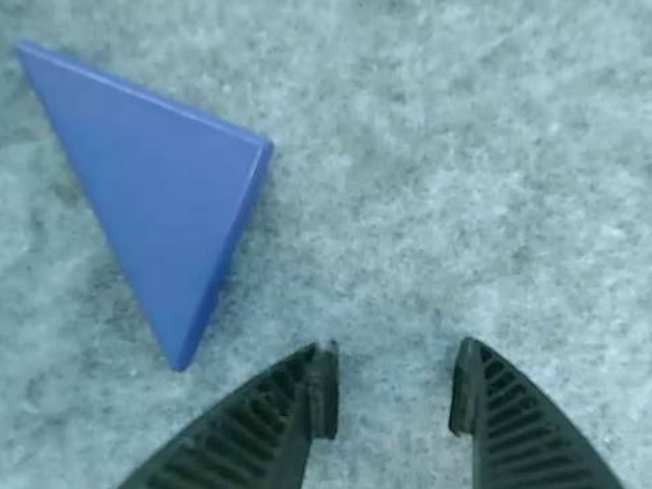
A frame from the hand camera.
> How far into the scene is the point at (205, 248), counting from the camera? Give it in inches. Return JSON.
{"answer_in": 4.3}
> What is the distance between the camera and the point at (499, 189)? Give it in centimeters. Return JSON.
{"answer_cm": 11.4}
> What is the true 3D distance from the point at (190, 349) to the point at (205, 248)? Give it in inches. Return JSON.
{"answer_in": 0.8}
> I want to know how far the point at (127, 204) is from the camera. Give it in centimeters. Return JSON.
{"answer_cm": 11.0}
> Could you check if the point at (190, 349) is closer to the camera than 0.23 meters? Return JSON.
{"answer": true}
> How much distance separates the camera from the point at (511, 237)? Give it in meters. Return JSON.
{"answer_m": 0.115}
